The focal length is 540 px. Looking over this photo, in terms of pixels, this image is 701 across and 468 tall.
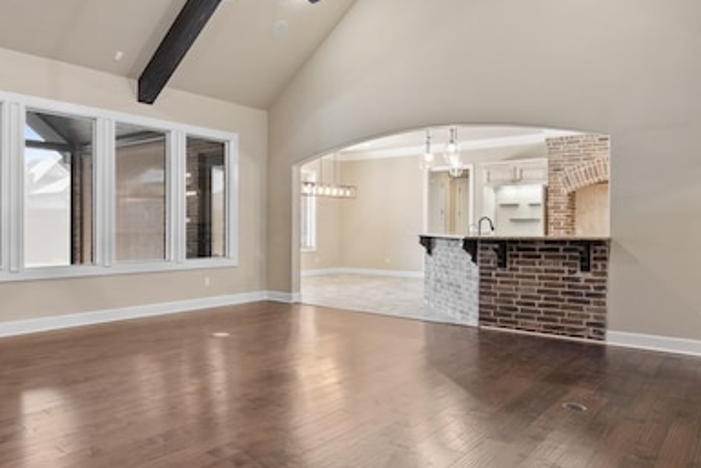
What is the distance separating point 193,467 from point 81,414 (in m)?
1.15

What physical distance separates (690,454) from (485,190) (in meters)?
8.48

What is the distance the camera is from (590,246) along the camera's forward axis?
5.86 meters

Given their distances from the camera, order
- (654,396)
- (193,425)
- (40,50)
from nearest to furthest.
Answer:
(193,425), (654,396), (40,50)

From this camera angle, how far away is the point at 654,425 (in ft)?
11.3

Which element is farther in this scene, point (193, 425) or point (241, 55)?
point (241, 55)

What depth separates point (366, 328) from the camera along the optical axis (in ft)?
20.9

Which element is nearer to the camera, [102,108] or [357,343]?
[357,343]

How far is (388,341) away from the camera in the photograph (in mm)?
5694

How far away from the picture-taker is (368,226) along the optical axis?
43.6 feet

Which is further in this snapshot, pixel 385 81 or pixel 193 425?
pixel 385 81

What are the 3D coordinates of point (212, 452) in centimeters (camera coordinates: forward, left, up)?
(278, 73, -115)

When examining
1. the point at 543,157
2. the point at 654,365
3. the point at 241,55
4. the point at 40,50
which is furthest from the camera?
the point at 543,157

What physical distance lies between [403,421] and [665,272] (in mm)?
3556

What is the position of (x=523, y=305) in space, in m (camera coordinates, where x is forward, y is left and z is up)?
(6.32, -1.92, -0.80)

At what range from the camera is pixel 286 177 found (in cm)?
854

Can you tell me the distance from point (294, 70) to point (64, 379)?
577 cm

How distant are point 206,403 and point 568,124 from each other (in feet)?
15.2

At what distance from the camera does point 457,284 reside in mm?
7129

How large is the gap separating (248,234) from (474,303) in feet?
12.1

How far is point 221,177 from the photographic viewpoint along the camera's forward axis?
819cm

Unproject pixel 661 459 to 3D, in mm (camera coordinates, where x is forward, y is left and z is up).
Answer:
(2916, -1576, -1157)

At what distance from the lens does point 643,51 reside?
560cm
